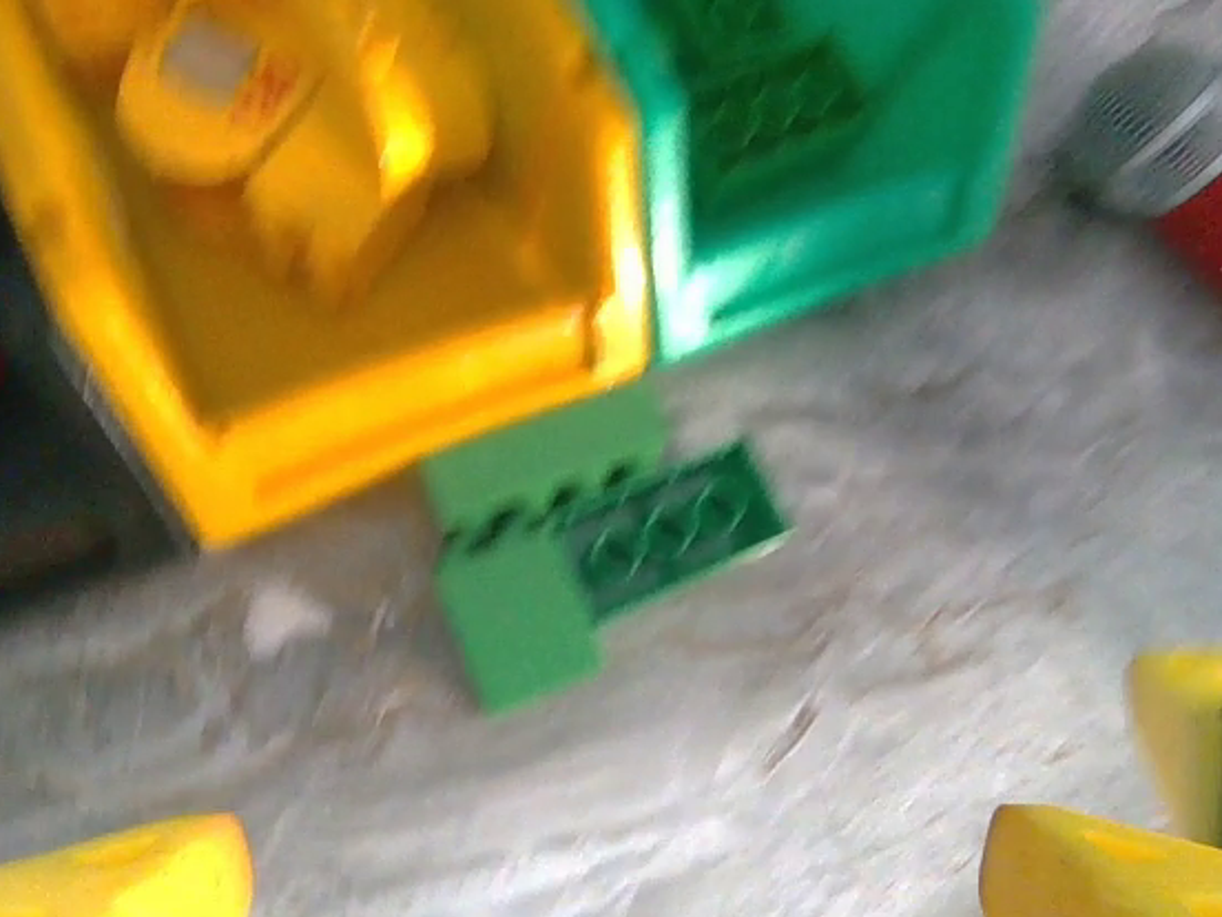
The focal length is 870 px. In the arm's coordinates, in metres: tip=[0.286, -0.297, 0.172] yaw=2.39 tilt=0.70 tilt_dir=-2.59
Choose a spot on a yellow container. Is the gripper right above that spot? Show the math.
Yellow container: pixel (304, 424)
Spot straight below the gripper: (491, 784)
Offset right in the picture ≈ -0.050 m
Offset up in the picture ≈ 0.082 m
Picture right, in the arm's axes = (cos(yaw), sin(yaw)) = (cos(2.39), sin(2.39)) = (-0.731, 0.683)
Picture up, in the arm's axes = (-sin(yaw), cos(yaw)) = (-0.683, -0.731)
Move = offset right × picture right + offset up × picture up = -0.050 × (-0.731, 0.683) + 0.082 × (-0.683, -0.731) = (-0.019, -0.094) m
Target = tip + move = (0.286, -0.297) + (-0.019, -0.094) = (0.267, -0.391) m
Distance to move = √((-0.019)² + (-0.094)²) = 0.096 m
Lined up (within 0.02 m)? 0.096 ≥ 0.02, so no
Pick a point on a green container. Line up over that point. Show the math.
Green container: pixel (855, 222)
Spot straight below the gripper: (491, 784)
Offset right in the picture ≈ 0.091 m
Offset up in the picture ≈ 0.152 m
Picture right, in the arm's axes = (cos(yaw), sin(yaw)) = (cos(2.39), sin(2.39)) = (-0.731, 0.683)
Picture up, in the arm's axes = (-sin(yaw), cos(yaw)) = (-0.683, -0.731)
Move = offset right × picture right + offset up × picture up = 0.091 × (-0.731, 0.683) + 0.152 × (-0.683, -0.731) = (-0.170, -0.049) m
Target = tip + move = (0.286, -0.297) + (-0.170, -0.049) = (0.116, -0.346) m
Distance to move = √((-0.170)² + (-0.049)²) = 0.177 m
Lined up to begin with (within 0.02 m)? 0.177 ≥ 0.02, so no
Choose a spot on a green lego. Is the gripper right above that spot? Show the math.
Green lego: pixel (767, 91)
Spot straight below the gripper: (491, 784)
Offset right in the picture ≈ 0.075 m
Offset up in the picture ≈ 0.207 m
Picture right, in the arm's axes = (cos(yaw), sin(yaw)) = (cos(2.39), sin(2.39)) = (-0.731, 0.683)
Picture up, in the arm's axes = (-sin(yaw), cos(yaw)) = (-0.683, -0.731)
Move = offset right × picture right + offset up × picture up = 0.075 × (-0.731, 0.683) + 0.207 × (-0.683, -0.731) = (-0.196, -0.100) m
Target = tip + move = (0.286, -0.297) + (-0.196, -0.100) = (0.090, -0.397) m
Distance to move = √((-0.196)² + (-0.100)²) = 0.220 m
Lined up (within 0.02 m)? 0.220 ≥ 0.02, so no
